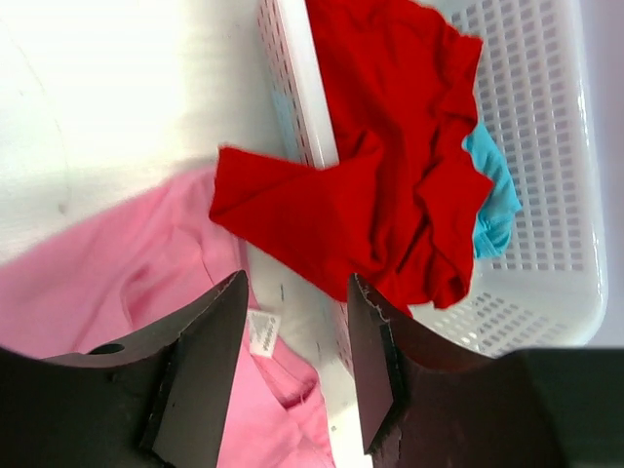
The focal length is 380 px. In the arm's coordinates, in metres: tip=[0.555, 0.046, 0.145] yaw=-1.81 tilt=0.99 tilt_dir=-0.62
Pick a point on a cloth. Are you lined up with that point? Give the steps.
Cloth: at (139, 260)
Spot straight below the gripper: (217, 264)
Gap right in the picture: about -0.046 m
Gap up in the picture: about 0.002 m
Picture right, in the arm's axes = (cos(yaw), sin(yaw)) = (cos(-1.81), sin(-1.81)) = (-0.237, -0.972)
Picture up, in the arm's axes = (-sin(yaw), cos(yaw)) = (0.972, -0.237)
Move = gap right * picture right + gap up * picture up = -0.046 * (-0.237, -0.972) + 0.002 * (0.972, -0.237) = (0.013, 0.044) m
Goal = tip + move = (0.555, 0.046) + (0.013, 0.044) = (0.568, 0.090) m
Length of the move = sqrt(0.013^2 + 0.044^2) = 0.046 m
Lined up (within 0.02 m)? 0.046 >= 0.02, so no
